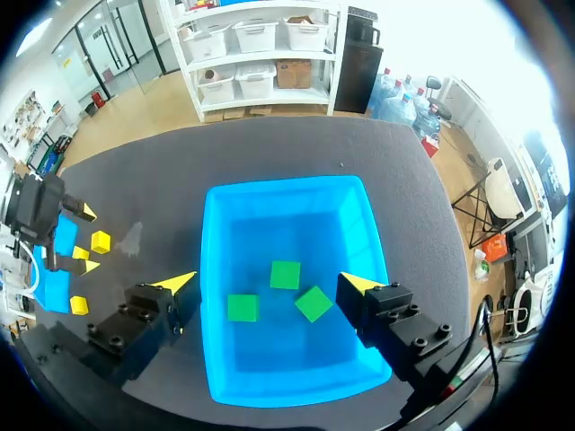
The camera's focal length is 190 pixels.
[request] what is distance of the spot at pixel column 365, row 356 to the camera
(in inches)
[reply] Around 5.8 inches
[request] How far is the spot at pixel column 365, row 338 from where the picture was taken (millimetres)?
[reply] Around 69 millimetres
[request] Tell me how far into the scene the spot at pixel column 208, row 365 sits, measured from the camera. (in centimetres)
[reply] Around 12.0 centimetres
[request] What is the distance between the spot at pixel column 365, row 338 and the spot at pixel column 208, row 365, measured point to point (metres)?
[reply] Around 0.138 metres
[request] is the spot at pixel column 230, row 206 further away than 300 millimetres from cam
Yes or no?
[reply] No
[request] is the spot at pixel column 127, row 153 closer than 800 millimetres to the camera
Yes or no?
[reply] Yes
